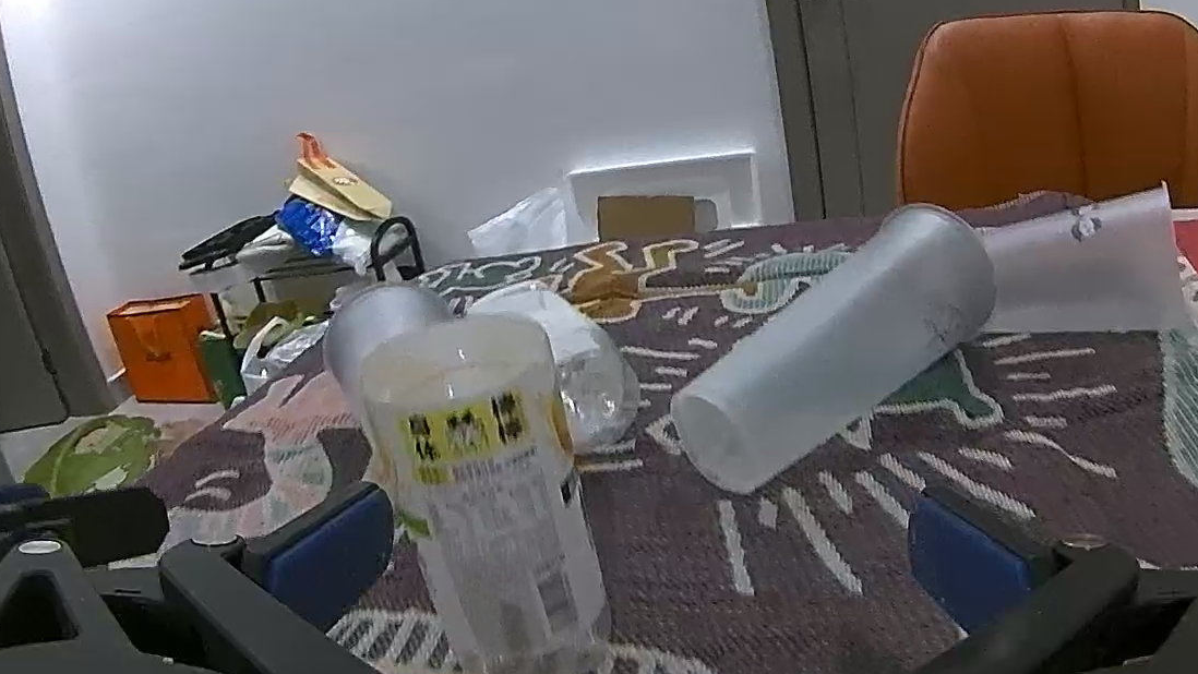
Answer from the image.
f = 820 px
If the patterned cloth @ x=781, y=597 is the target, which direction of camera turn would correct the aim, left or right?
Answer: right
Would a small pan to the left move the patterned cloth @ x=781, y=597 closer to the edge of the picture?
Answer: yes
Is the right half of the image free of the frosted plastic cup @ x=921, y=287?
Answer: no
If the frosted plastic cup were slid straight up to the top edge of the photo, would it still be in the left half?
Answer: no
